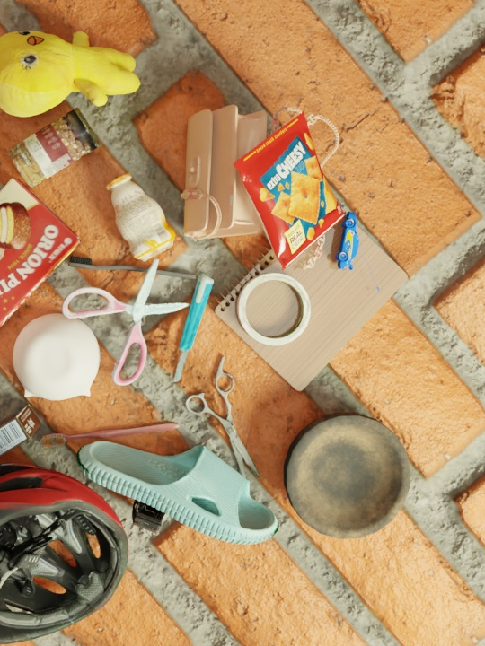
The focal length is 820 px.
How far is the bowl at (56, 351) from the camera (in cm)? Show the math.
Opposite edges: (11, 357), (100, 357)
Real size across the view ≈ 11.4 cm
Size in the image = 100 - 11 = 89 px
Distance = focal length * real size / size in the image = 820 * 11.4 / 89 = 105.0 cm
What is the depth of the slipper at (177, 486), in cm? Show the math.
Opposite edges: (83, 445), (275, 534)
Real size across the view ≈ 26.9 cm
Size in the image = sqrt((275 - 83)^2 + (534 - 445)^2) = 212 px
Distance = focal length * real size / size in the image = 820 * 26.9 / 212 = 104.0 cm
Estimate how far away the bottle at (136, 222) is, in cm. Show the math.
Opposite edges: (116, 177), (159, 254)
Real size across the view ≈ 11.2 cm
Size in the image = sqrt((159 - 116)^2 + (254 - 177)^2) = 88 px
Distance = focal length * real size / size in the image = 820 * 11.2 / 88 = 104.4 cm
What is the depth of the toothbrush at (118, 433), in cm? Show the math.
Opposite edges: (41, 441), (178, 426)
Real size across the view ≈ 18.2 cm
Size in the image = sqrt((178 - 41)^2 + (441 - 426)^2) = 138 px
Distance = focal length * real size / size in the image = 820 * 18.2 / 138 = 108.1 cm
